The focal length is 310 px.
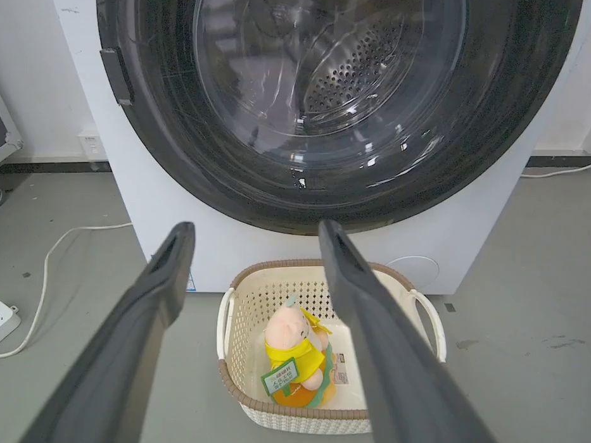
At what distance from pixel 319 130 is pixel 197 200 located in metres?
0.216

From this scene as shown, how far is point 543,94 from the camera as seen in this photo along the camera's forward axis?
1.126ft

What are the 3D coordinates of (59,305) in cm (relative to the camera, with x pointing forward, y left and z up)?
(62.9, 52.1, -18.9)

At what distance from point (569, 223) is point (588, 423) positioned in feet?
1.820

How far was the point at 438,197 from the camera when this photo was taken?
1.407ft

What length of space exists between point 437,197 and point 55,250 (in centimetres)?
89.8

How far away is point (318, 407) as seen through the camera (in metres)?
0.487

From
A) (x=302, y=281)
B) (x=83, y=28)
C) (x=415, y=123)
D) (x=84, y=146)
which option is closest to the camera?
(x=83, y=28)

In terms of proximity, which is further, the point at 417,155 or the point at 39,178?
the point at 39,178

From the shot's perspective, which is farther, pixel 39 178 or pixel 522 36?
pixel 39 178

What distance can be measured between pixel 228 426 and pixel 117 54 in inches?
21.05

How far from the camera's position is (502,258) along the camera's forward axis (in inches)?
30.49

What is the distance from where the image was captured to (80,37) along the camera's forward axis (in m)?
0.319

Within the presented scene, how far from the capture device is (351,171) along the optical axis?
0.432 m

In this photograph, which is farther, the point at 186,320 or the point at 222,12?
the point at 186,320

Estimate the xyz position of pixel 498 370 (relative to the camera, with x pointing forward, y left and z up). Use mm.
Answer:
(570, -352, -261)

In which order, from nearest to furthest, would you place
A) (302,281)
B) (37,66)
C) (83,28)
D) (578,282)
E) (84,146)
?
(83,28) < (302,281) < (578,282) < (37,66) < (84,146)

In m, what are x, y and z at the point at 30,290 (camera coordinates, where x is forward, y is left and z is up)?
(0.659, 0.623, -0.164)

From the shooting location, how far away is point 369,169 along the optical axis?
0.427m

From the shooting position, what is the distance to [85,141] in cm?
95.6

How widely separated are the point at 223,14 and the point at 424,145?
29.1 centimetres

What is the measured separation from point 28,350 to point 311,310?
561 millimetres

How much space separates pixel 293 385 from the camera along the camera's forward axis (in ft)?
1.486
